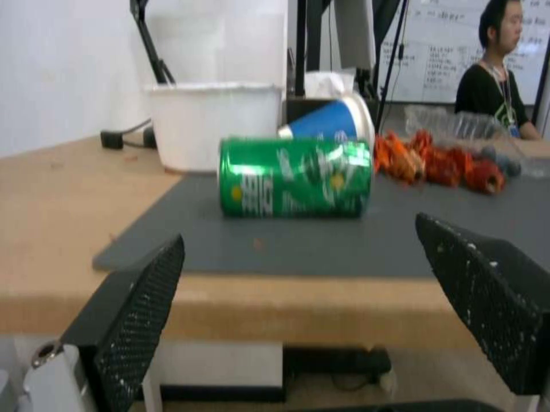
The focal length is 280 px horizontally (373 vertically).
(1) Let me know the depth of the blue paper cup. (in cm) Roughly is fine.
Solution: 37
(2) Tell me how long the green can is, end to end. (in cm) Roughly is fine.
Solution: 14
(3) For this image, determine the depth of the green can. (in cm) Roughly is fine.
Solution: 26
